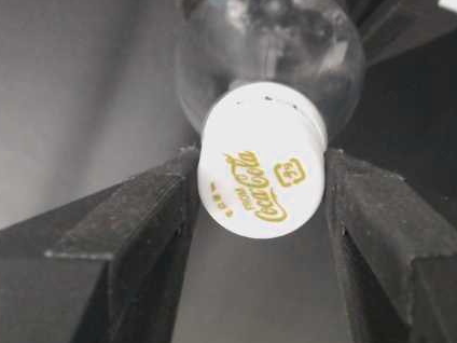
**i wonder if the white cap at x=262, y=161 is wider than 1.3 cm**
Yep

